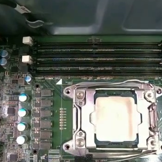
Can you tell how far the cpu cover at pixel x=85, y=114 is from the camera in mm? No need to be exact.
179 millimetres.

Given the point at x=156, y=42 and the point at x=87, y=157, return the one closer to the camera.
The point at x=87, y=157.

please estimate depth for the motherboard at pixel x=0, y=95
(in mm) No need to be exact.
187 millimetres.

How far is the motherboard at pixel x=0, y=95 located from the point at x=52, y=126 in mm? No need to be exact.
64 millimetres.

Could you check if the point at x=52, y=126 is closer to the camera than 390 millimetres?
Yes.

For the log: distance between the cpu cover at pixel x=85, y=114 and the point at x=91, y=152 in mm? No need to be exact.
38 millimetres.

